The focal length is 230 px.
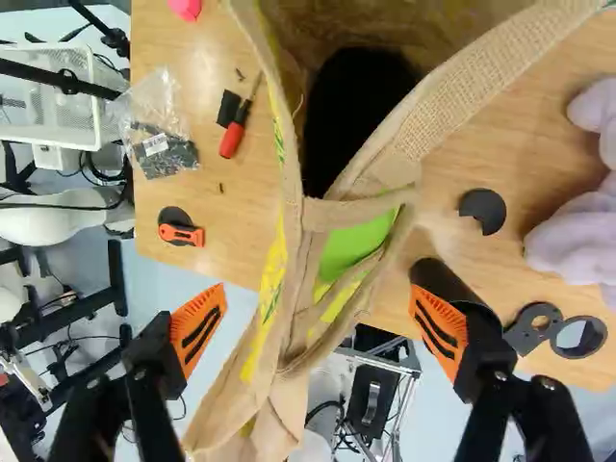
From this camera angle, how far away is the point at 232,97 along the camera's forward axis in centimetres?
40.9

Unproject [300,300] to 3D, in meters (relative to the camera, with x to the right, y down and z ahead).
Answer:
(-0.013, 0.049, 0.189)

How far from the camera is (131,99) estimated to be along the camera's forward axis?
0.46 m

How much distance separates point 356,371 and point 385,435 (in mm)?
323

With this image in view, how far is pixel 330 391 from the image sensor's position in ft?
2.44

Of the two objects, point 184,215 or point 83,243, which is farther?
point 83,243

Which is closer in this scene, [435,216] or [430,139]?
[430,139]

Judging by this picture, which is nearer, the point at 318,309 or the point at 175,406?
the point at 318,309

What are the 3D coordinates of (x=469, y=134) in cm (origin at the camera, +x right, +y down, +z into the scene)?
(24.0, -16.8, 35.6)

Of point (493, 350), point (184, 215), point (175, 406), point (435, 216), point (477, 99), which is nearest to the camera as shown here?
point (493, 350)

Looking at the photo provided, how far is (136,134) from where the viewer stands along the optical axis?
1.546 feet

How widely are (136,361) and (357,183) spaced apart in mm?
134

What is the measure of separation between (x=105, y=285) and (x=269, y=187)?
187.2 cm

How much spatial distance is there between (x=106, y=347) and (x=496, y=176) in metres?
2.56

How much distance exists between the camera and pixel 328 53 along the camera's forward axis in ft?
1.05

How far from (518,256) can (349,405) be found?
716 millimetres

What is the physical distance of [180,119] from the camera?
1.462 ft

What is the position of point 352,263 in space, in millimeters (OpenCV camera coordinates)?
(52, 32, 332)

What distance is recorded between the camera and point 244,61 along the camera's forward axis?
0.40 m

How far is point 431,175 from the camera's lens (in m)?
0.38

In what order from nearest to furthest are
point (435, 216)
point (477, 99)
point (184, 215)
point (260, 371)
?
1. point (477, 99)
2. point (260, 371)
3. point (435, 216)
4. point (184, 215)

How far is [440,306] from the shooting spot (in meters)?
0.11

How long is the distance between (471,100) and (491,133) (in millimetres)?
333
